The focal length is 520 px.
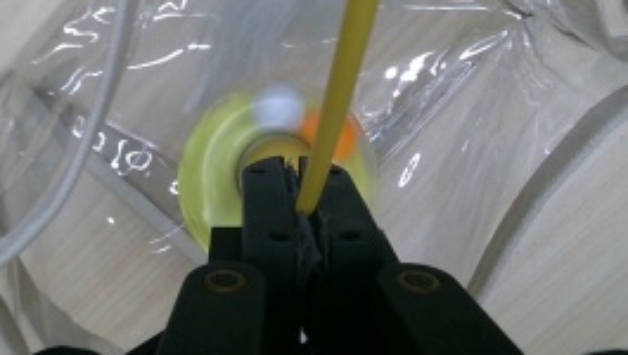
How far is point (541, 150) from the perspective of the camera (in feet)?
1.066

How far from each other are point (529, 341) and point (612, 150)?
0.126 m

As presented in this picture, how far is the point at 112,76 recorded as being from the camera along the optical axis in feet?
0.974

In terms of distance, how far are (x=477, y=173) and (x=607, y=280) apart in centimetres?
10.3

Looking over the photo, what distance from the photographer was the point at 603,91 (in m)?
0.326

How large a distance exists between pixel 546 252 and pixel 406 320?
0.294 metres

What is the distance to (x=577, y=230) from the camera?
0.332m

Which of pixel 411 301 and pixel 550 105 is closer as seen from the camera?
pixel 411 301

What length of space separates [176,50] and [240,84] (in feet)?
0.143

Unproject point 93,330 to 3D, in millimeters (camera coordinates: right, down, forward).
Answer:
(-140, 97, 312)

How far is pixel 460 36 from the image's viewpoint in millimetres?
317

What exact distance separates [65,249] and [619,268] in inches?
13.42

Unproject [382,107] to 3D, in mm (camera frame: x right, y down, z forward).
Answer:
(40, -42, 316)

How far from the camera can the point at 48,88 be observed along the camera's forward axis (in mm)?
295

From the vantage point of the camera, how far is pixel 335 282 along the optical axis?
8.5 centimetres

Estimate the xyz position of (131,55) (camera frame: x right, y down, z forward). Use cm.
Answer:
(-11.0, -7.4, 29.9)

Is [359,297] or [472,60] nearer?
[359,297]

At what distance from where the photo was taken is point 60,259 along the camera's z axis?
306 millimetres

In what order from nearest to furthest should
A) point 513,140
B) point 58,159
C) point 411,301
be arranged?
point 411,301 < point 58,159 < point 513,140

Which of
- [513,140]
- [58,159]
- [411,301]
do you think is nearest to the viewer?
[411,301]

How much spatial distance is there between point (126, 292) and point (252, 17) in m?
0.186

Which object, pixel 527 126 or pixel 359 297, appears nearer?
pixel 359 297

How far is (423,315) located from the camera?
0.226 ft
